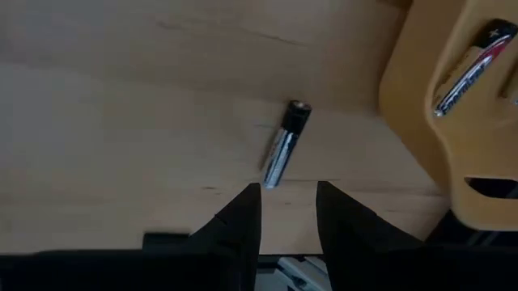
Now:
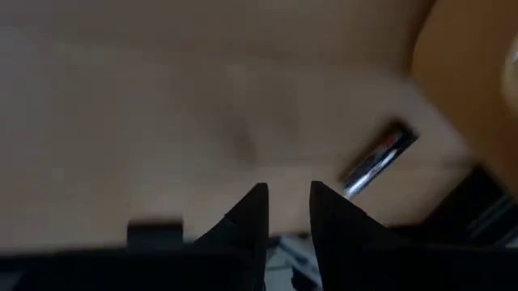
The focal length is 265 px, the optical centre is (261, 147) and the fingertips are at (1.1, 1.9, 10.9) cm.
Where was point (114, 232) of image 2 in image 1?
[128, 242]
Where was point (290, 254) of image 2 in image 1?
[286, 275]
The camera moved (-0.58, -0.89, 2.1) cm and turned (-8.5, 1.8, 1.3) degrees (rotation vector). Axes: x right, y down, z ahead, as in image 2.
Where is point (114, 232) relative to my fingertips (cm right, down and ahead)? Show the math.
Match in image 1: (128, 242)
Lens distortion: small
Without the rotation = (128, 242) rotated by (8.5, -1.8, -1.3) degrees = (125, 204)
Parallax in y = 204 - 232 = -28 px
Pixels from centre = 204 - 147 = 57 px
Depth = (focal length × move down - pixels from centre × move ahead) / parallax = (265 × (-0.89) - 57 × 2.1) / (-28) = (-235.85 - 119.7) / (-28) = -355.55 / (-28) = 12.7 cm
Right of the camera = (x - centre x) × depth / focal length = (114 - 261) × 12.7 / 265 = -7.0 cm
Down from the camera = (y - centre y) × depth / focal length = (232 - 147) × 12.7 / 265 = 4.1 cm
Offset = (right, down, depth) - fingertips = (-7.0, 4.1, 12.7) - (1.1, 1.9, 10.9) = (-8.1, 2.2, 1.8) cm
Between the fingers? no
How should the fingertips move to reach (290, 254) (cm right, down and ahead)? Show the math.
Match in image 1: (286, 275)
Lens distortion: small
Without the rotation = (286, 275) rotated by (8.5, -1.8, -1.3) degrees = (279, 229)
Parallax in y = 229 - 254 = -25 px
Pixels from centre = 229 - 147 = 82 px
Depth = (focal length × move down - pixels from centre × move ahead) / parallax = (265 × (-0.89) - 82 × 2.1) / (-25) = (-235.85 - 172.2) / (-25) = -408.05 / (-25) = 16.3 cm
Right of the camera = (x - centre x) × depth / focal length = (290 - 261) × 16.3 / 265 = 1.8 cm
Down from the camera = (y - centre y) × depth / focal length = (254 - 147) × 16.3 / 265 = 6.6 cm
Offset = (right, down, depth) - fingertips = (1.8, 6.6, 16.3) - (1.1, 1.9, 10.9) = (0.7, 4.7, 5.4) cm
Between the fingers? no
